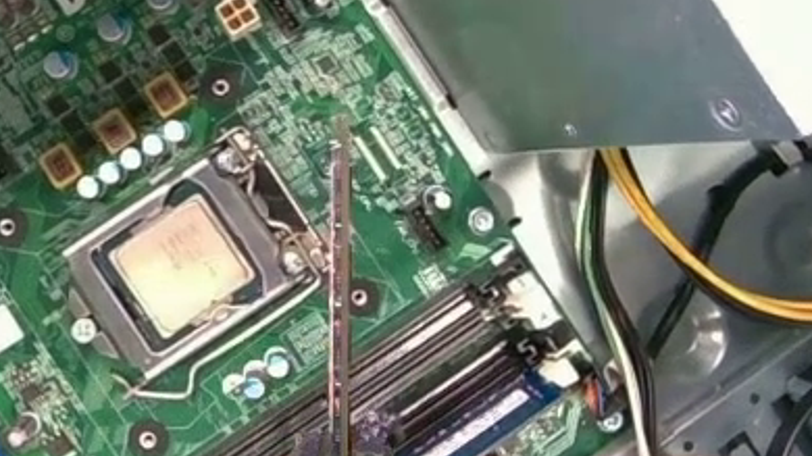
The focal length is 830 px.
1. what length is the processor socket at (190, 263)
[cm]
6.7 centimetres.
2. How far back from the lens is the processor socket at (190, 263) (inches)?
The processor socket at (190, 263) sits about 9.4 inches away.
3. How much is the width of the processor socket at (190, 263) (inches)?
1.8 inches, roughly.
